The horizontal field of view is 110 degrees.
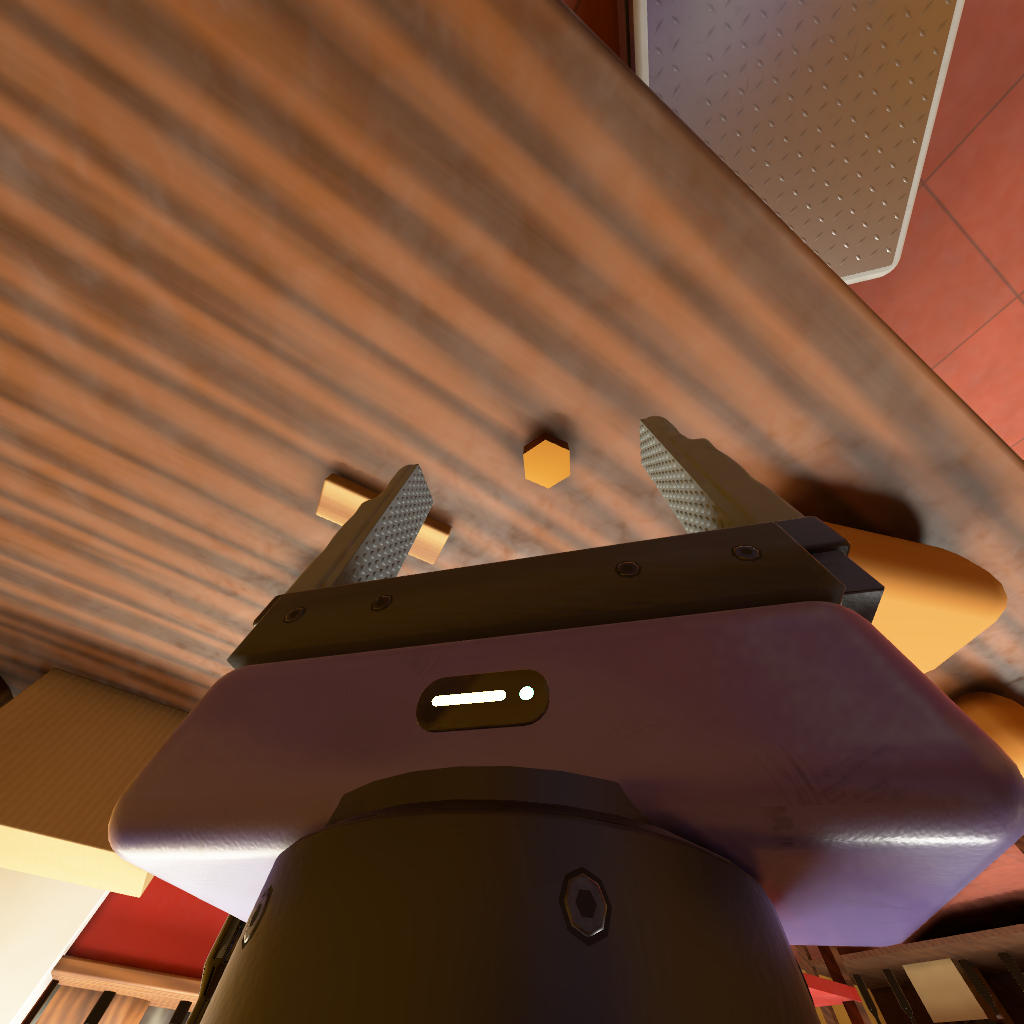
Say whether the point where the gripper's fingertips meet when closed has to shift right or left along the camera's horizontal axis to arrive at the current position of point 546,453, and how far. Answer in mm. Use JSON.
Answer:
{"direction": "right", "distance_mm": 24}

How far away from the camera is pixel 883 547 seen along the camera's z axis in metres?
0.327

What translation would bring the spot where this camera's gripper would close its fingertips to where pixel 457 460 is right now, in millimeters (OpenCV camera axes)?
(-65, -28, 185)

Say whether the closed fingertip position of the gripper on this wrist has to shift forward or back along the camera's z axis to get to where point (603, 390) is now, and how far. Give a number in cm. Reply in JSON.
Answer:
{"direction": "forward", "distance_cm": 14.3}

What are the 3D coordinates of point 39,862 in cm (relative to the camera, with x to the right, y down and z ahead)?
(-70.1, 52.0, 53.2)

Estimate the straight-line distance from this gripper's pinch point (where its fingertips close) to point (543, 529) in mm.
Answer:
228

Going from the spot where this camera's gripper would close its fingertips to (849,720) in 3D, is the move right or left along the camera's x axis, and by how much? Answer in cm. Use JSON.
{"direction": "right", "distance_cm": 2.8}

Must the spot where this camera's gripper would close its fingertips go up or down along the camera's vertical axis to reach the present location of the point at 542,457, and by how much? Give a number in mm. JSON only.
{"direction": "up", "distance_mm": 27}

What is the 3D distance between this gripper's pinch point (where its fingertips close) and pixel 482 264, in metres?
0.201

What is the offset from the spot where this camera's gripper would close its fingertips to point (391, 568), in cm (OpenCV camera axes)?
(-5.6, 4.7, -4.2)

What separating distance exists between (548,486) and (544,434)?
50 millimetres

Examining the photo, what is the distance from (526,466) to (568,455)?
0.041m

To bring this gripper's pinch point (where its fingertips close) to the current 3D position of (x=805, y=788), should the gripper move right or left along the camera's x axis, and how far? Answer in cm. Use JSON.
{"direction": "right", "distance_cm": 2.1}

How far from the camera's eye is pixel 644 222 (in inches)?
10.46

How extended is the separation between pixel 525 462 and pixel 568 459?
41 mm

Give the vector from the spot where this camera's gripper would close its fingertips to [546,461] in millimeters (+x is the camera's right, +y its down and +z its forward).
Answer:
(24, -23, 157)

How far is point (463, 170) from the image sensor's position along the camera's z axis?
0.256m

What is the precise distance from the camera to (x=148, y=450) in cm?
38.2

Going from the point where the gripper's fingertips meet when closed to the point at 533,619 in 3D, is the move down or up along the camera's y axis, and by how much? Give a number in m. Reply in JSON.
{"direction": "down", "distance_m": 0.043}

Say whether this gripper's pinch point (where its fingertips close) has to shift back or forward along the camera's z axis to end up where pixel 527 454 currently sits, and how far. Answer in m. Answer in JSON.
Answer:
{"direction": "forward", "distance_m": 0.154}
